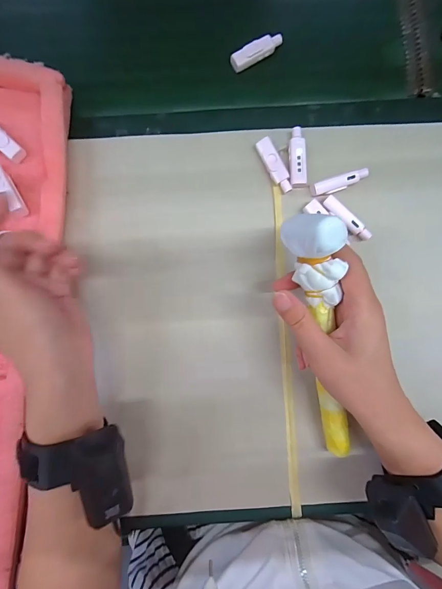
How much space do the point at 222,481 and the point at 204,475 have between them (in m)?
0.019

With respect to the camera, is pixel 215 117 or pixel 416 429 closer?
pixel 416 429

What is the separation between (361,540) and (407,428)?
0.149 metres

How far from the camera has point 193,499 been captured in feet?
1.009

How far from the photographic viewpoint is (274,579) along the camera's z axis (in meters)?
0.263

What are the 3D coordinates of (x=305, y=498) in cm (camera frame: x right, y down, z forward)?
(8.0, 19.5, 30.0)

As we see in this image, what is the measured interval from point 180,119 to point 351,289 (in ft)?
0.807

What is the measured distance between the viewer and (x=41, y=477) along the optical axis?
223mm

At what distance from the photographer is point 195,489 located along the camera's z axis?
0.309 m

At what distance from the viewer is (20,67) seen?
0.967ft

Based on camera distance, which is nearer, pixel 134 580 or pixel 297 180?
pixel 297 180

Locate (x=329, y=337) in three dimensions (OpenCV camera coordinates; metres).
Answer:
(0.083, 0.033, 0.242)

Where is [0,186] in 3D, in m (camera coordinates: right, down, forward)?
(-0.204, -0.100, 0.292)

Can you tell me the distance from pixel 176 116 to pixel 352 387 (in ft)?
1.023

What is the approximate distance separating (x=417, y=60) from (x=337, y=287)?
0.956 ft

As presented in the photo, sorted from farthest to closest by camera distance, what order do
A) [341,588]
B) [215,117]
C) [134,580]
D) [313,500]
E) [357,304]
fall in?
[134,580] → [215,117] → [313,500] → [341,588] → [357,304]

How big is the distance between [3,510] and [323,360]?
0.978 feet

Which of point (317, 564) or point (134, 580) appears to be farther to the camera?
point (134, 580)

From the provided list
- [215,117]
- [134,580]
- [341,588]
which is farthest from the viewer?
[134,580]

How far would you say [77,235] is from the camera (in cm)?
31.1

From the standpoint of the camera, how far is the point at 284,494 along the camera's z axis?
301mm

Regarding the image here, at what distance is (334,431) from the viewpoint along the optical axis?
11.09 inches

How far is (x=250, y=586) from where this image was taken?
0.854ft
